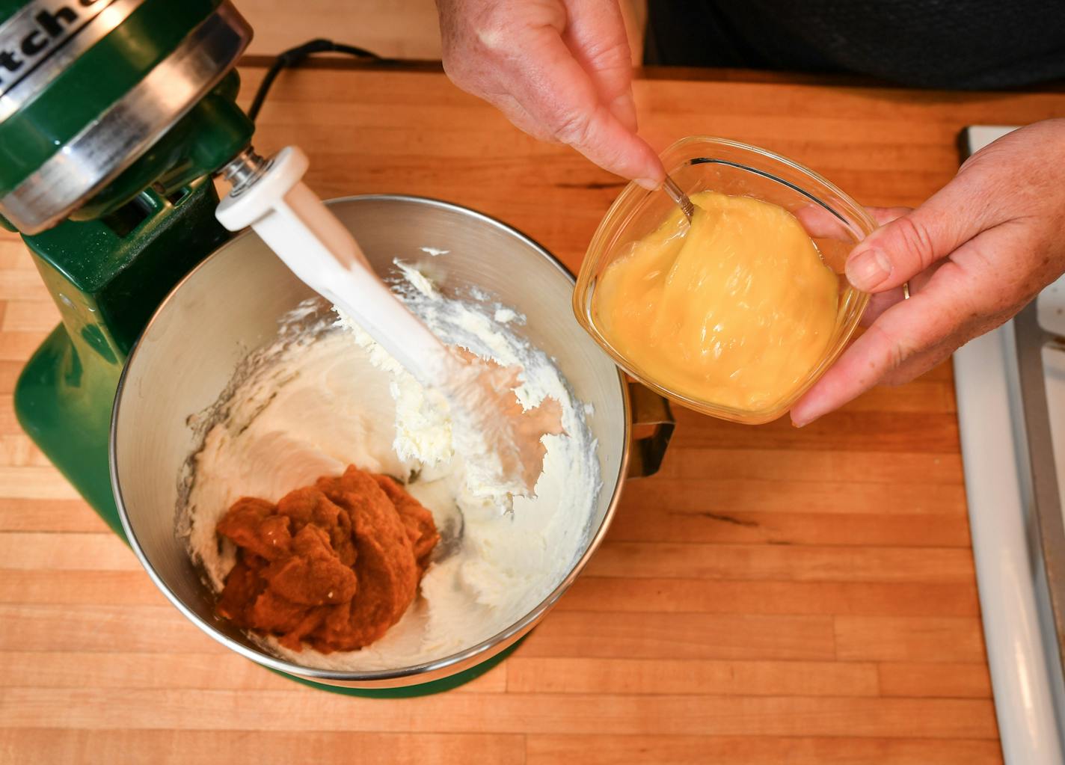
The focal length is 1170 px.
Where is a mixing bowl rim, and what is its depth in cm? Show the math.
Position in the image: (401, 671)
Edges: (112, 475), (610, 514)
Size in pixels = sqrt((610 - 112)**2 + (514 - 475)**2) = 500 px
Actual size ~ 18.3 cm
Distance = focal length * actual size / size in pixels = 1170 * 18.3 / 500 = 42.8 cm
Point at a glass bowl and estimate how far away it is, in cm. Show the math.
Position in the image: (737, 181)
Edges: (582, 265), (876, 226)
Size in pixels = sqrt((876 - 582)**2 + (265 - 226)**2) = 297 px
Actual size ~ 12.6 cm
Distance = focal length * actual size / size in pixels = 1170 * 12.6 / 297 = 49.6 cm
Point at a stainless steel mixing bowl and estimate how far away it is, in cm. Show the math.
Position in the image: (251, 320)
Edges: (111, 443), (584, 333)
Size in pixels = sqrt((584 - 111)**2 + (443 - 333)**2) = 486 px
Actual size ~ 21.0 cm
Distance = focal length * actual size / size in pixels = 1170 * 21.0 / 486 = 50.6 cm
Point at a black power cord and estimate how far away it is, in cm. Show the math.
Position in the image: (298, 60)
Edges: (248, 107), (364, 48)
Size in pixels = sqrt((364 - 248)**2 + (107 - 48)**2) = 130 px
Actual size ~ 7.1 cm
Distance = focal length * actual size / size in pixels = 1170 * 7.1 / 130 = 63.9 cm
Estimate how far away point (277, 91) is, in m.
0.637
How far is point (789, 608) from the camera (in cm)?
55.6
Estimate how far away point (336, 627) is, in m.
0.495
